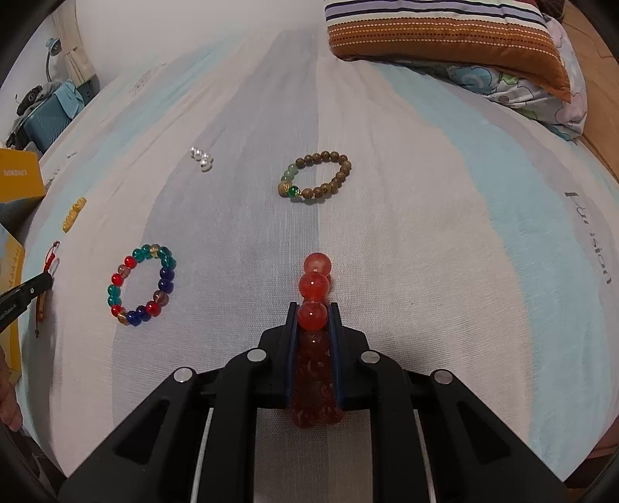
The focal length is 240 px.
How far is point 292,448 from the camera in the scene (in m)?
0.093

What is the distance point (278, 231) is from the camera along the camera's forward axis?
16.2 cm

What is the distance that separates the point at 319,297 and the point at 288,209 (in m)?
0.080

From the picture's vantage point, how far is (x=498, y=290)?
13.0 centimetres

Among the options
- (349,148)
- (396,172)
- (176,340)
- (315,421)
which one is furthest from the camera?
(349,148)

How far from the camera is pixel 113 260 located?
150 millimetres

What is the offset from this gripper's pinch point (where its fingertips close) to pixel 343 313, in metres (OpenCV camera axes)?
(0.015, -0.002, 0.001)

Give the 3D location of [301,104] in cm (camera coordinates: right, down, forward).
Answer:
(-1.9, -20.4, 28.4)

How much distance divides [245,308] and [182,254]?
66mm

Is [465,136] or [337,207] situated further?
[465,136]

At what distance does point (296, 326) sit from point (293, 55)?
0.695m

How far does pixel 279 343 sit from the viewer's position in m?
0.083

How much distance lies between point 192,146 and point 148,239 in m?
0.134

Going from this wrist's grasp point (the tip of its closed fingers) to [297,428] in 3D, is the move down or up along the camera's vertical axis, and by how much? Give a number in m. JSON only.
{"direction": "down", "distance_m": 0.055}

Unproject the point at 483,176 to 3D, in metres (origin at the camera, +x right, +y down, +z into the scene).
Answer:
(0.170, -0.077, 0.190)

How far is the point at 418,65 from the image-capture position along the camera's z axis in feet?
1.475

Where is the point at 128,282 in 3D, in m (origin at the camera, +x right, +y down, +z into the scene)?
(-0.144, 0.023, 0.141)

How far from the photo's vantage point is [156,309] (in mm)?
129

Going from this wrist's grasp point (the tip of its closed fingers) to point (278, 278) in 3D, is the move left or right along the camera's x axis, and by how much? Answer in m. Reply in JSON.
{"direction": "left", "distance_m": 0.024}

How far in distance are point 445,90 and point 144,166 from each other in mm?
566

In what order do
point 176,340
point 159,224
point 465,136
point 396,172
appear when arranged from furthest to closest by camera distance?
1. point 465,136
2. point 396,172
3. point 159,224
4. point 176,340

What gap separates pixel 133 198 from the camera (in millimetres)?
189

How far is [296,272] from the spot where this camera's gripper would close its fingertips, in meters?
0.032

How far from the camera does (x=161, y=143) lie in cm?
25.2

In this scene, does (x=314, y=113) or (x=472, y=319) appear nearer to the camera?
(x=472, y=319)

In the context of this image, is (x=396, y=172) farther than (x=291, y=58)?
No

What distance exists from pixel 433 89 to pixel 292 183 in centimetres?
41.7
